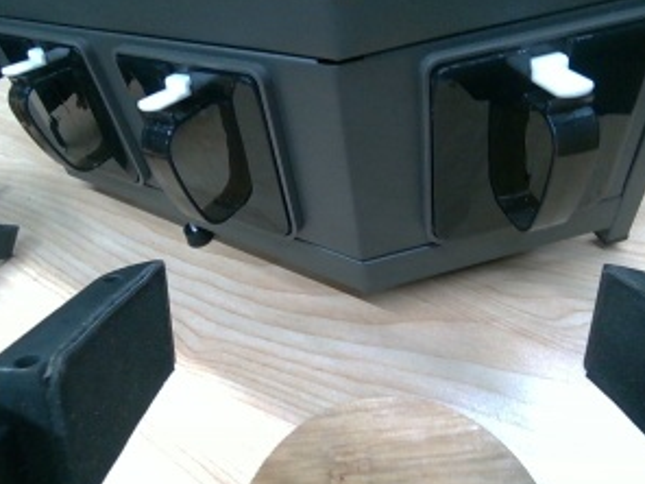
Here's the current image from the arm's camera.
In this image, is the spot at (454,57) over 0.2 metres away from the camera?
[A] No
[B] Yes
A
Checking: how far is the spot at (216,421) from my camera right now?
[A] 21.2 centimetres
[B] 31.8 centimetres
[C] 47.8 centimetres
A
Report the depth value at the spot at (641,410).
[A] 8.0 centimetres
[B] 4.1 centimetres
A
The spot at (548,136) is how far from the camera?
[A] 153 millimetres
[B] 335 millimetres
A
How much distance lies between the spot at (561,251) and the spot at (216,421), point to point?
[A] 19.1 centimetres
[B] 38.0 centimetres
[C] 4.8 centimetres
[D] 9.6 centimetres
A
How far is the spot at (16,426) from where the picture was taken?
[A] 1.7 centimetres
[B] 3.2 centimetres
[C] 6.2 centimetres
C
